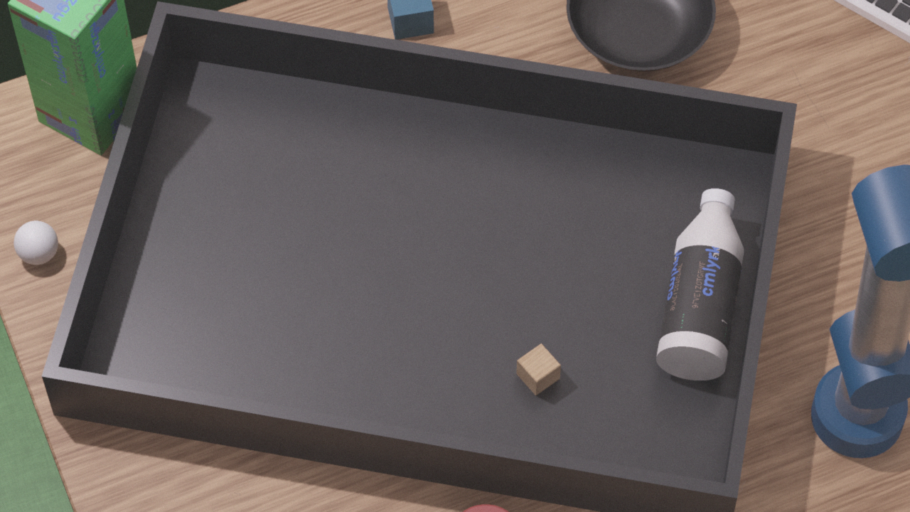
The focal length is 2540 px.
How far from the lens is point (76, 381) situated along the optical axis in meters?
2.174

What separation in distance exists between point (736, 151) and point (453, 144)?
26.4 cm

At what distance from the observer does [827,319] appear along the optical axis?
7.508ft

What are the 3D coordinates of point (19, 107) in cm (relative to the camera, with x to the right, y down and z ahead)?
(-41.1, -14.0, 240.3)

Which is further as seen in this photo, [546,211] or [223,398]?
[546,211]

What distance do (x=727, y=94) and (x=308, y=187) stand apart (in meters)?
0.395

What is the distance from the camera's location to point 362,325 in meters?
2.283

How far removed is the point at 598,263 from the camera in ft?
7.593

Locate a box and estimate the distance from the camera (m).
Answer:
(77, 65), 2.249 m

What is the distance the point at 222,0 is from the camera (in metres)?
2.802

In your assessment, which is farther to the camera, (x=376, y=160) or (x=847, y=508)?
(x=376, y=160)

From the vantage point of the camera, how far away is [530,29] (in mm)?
2447

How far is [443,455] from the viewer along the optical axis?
2.158m

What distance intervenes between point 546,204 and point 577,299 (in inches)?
4.09

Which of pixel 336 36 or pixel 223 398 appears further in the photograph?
pixel 336 36

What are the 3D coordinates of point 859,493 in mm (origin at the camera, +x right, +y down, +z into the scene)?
(350, 205, 2203)

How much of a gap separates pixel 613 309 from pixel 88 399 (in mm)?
475

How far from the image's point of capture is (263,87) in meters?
2.411
